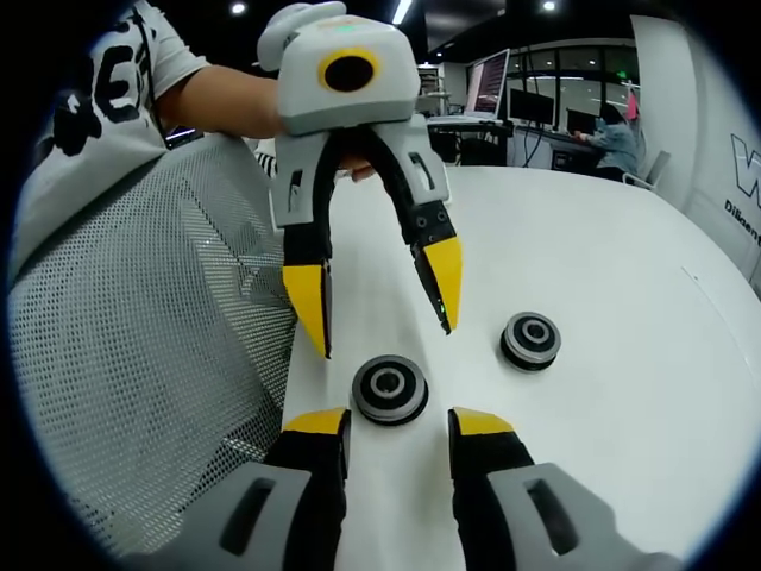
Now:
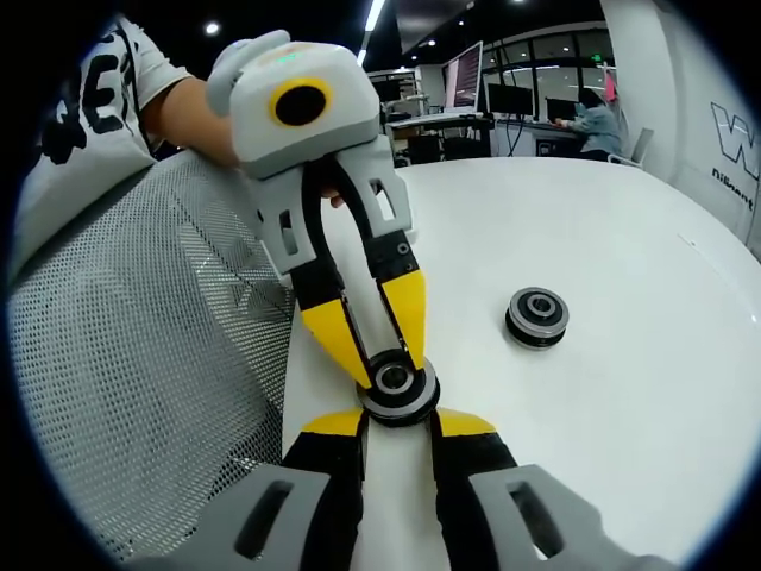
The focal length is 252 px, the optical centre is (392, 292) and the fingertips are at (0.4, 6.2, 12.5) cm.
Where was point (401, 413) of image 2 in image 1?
[393, 416]
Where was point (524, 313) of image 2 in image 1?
[519, 338]
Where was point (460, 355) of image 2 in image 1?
[458, 368]
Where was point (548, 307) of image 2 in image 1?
[542, 334]
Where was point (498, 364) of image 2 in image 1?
[492, 381]
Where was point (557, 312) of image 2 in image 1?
[549, 339]
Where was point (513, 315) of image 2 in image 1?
[507, 339]
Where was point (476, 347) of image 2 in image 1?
[472, 364]
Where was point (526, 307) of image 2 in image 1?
[521, 332]
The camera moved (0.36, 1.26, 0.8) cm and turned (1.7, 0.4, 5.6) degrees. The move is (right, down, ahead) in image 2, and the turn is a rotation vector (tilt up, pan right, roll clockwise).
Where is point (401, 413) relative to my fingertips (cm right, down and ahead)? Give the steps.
In image 1: (393, 416)
Lens distortion: too large to triangulate
Depth ≈ 11.1 cm
Right of the camera ≈ 0.5 cm
Down from the camera ≈ 5.8 cm
From the fingertips = (right, down, depth) - fingertips = (0.5, 5.8, 11.1) - (0.4, 6.2, 12.5) = (0.1, -0.4, -1.4) cm
Between the fingers? yes
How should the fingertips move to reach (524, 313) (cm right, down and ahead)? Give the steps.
In image 1: (519, 338)
Lens distortion: too large to triangulate
Depth ≈ 13.9 cm
Right of the camera ≈ 8.1 cm
Down from the camera ≈ 1.3 cm
From the fingertips = (right, down, depth) - fingertips = (8.1, 1.3, 13.9) - (0.4, 6.2, 12.5) = (7.7, -4.9, 1.4) cm
Between the fingers? no
